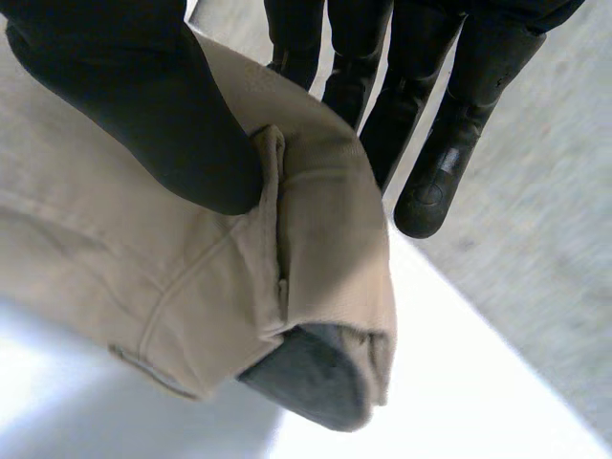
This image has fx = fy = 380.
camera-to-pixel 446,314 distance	22.8 inches
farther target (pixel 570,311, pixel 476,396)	pixel 570,311
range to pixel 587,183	21.8 inches
